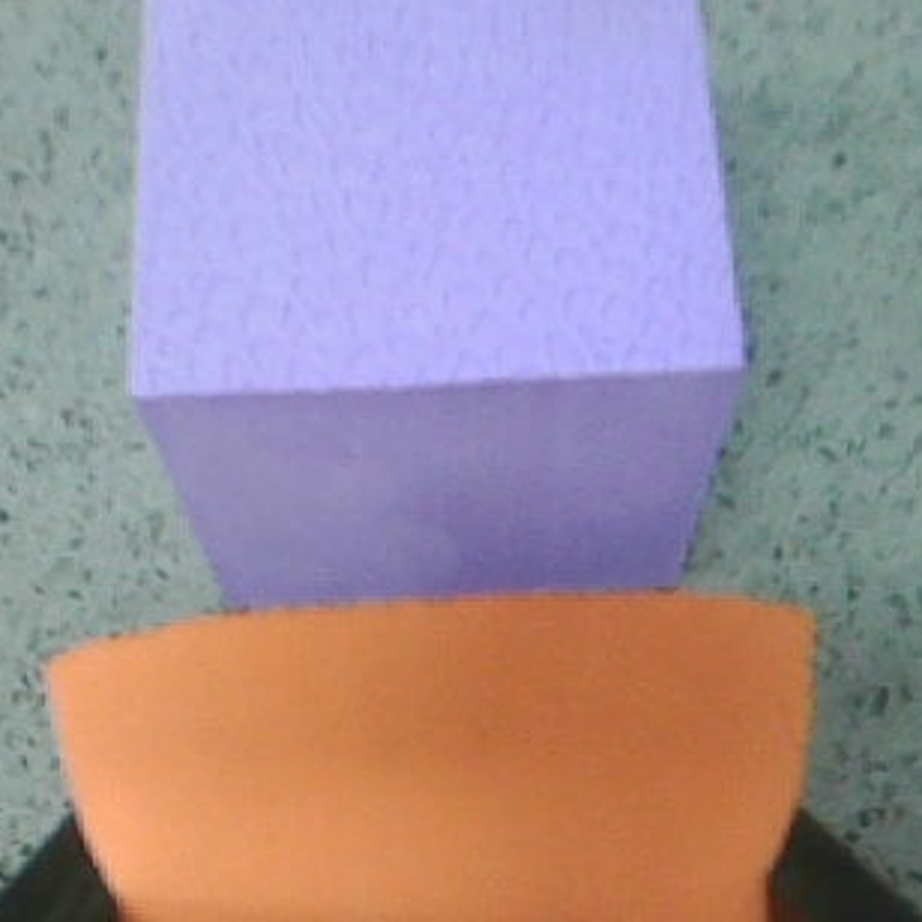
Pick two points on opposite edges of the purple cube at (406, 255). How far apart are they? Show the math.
Physical span ~ 5.9 cm
Edges: (134, 269), (729, 239)
Span in the image = sqrt((729 - 134)**2 + (269 - 239)**2) = 596 px
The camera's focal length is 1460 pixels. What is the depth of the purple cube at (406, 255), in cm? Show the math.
Depth = focal length * physical span / span in the image = 1460 * 5.9 / 596 = 14.5 cm
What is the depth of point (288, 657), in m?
0.099
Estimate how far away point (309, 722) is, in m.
0.099
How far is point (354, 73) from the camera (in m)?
0.156
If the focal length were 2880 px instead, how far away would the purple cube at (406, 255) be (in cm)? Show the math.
Depth = focal length * physical span / span in the image = 2880 * 5.9 / 596 = 28.5 cm
